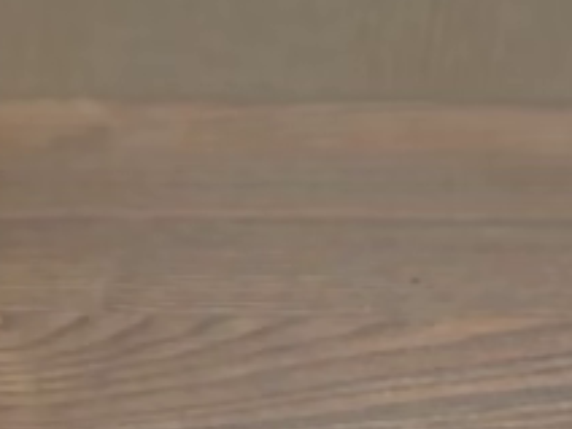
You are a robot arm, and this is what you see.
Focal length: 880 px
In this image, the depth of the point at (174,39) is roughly 0.60 meters.
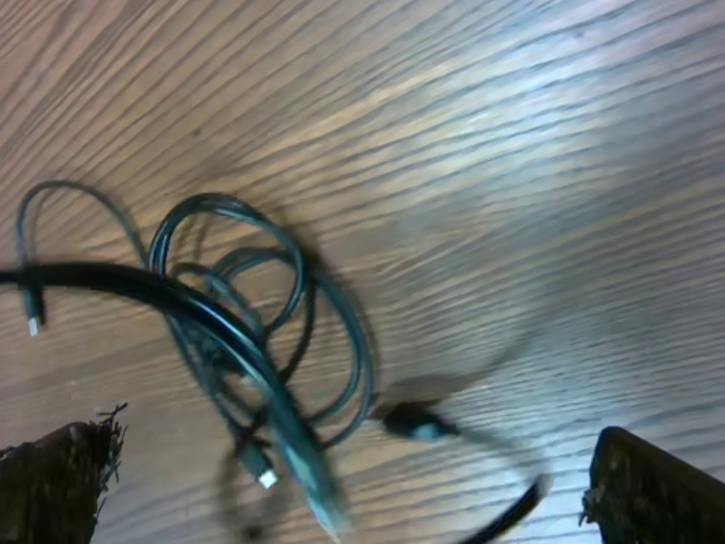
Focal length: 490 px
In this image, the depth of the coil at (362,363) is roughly 0.25 meters.
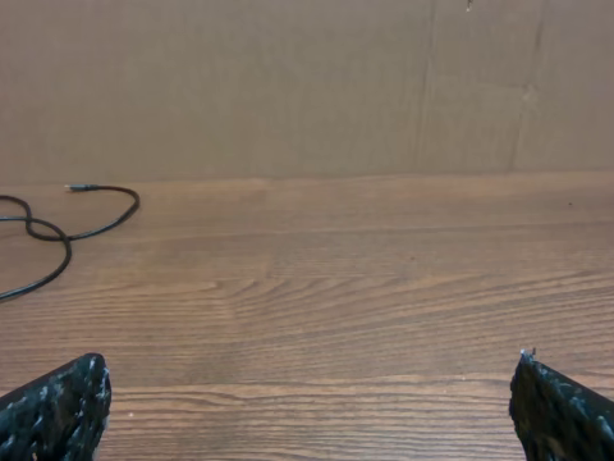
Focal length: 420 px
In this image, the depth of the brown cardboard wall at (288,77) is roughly 0.56 meters.
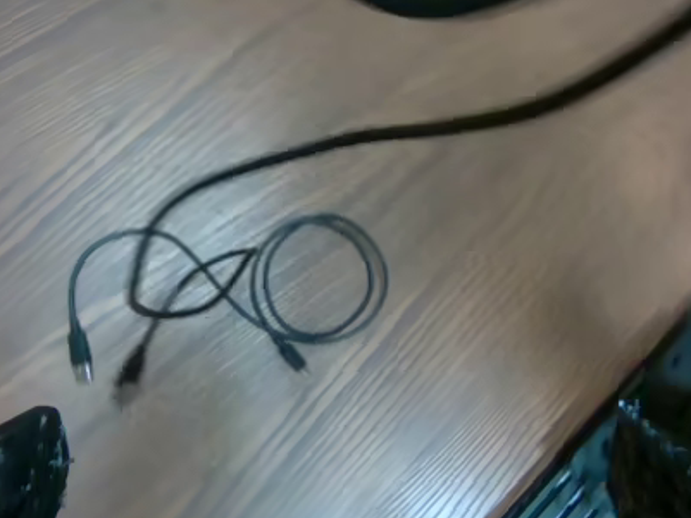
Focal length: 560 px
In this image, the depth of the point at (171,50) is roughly 0.49 meters.
